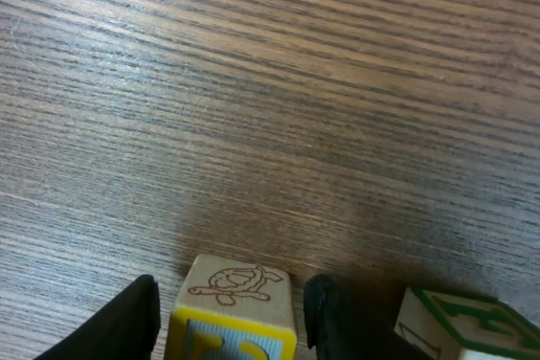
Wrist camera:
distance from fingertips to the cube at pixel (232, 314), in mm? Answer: 16 mm
